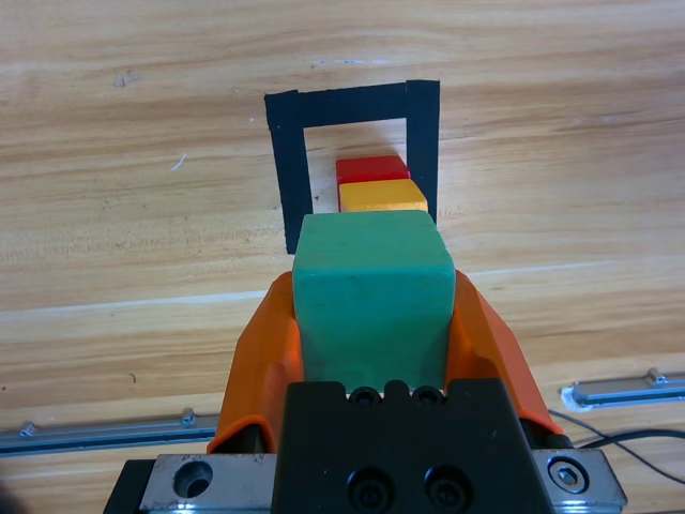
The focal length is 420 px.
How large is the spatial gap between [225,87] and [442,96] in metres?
0.127

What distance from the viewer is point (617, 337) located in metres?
0.332

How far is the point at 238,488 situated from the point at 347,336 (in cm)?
4.8

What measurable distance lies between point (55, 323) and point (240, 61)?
9.20 inches

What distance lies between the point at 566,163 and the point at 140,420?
381mm

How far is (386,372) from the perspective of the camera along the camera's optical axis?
0.382ft

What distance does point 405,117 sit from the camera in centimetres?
25.2

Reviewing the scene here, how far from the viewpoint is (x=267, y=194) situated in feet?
0.887

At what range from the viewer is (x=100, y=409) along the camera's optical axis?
34.7 cm

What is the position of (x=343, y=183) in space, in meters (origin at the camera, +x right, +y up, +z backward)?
(0.001, 0.042, -0.229)

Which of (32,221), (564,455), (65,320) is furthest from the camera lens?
(65,320)

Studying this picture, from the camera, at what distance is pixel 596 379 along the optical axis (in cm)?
35.0

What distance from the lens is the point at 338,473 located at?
2.48 inches

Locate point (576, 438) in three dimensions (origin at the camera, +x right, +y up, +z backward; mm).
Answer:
(214, -162, -380)

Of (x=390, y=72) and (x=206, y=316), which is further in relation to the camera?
(x=206, y=316)

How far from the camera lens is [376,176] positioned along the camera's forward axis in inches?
8.97

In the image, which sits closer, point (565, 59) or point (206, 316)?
point (565, 59)

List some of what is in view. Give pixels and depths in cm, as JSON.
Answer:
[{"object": "metal rail", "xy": [620, 392], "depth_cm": 34.0}]
